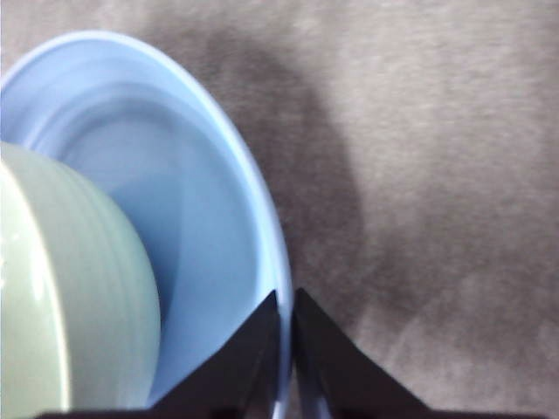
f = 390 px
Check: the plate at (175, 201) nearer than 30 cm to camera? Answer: Yes
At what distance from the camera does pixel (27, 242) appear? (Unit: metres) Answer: 0.132 m
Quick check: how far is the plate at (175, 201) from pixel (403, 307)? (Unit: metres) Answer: 0.097 m
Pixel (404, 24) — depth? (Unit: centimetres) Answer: 12.8 cm
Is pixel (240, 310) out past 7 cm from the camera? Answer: Yes
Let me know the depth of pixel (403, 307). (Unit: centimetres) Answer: 12.2 cm
